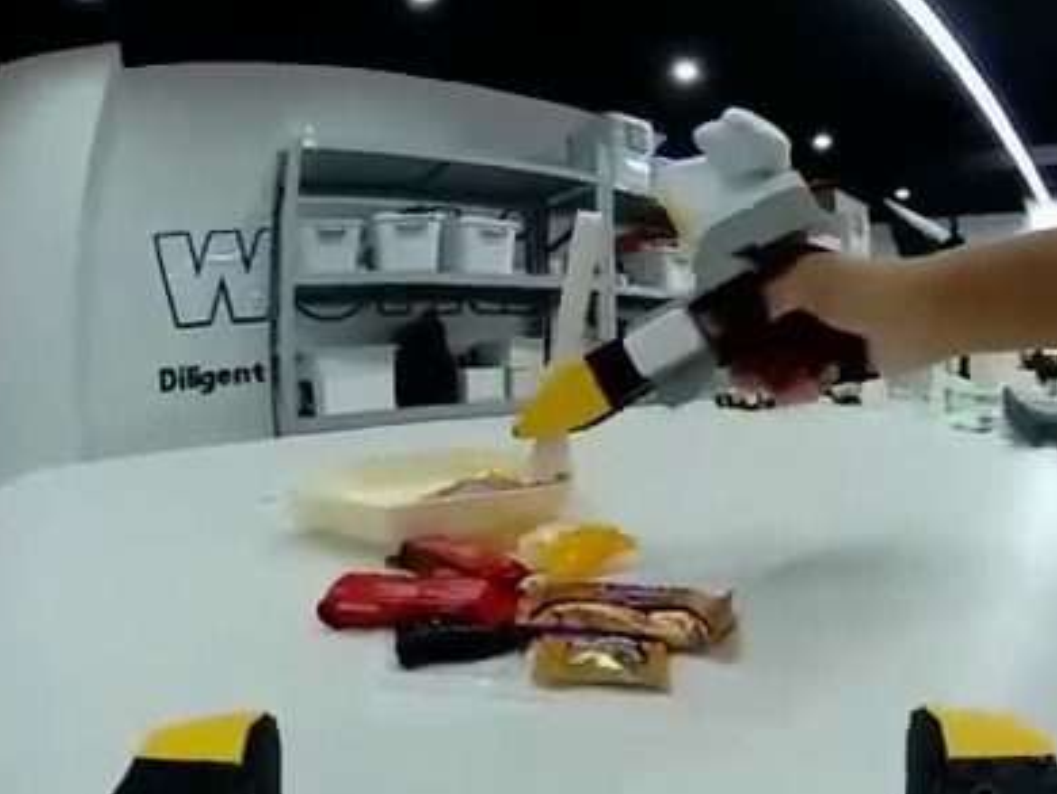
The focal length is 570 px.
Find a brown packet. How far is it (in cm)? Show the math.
Position in the image: (565, 659)
Edge pixels: (532, 659), (667, 665)
Span in the image = √((667 - 532)² + (665 - 659)²) = 135 px
Actual span ≈ 4.6 cm
Depth = focal length × actual span / span in the image = 570 × 4.6 / 135 = 19.4 cm
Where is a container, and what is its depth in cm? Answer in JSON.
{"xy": [402, 237], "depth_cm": 211.1}
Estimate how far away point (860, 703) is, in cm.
15.9
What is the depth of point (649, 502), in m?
0.443
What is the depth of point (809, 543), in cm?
32.5
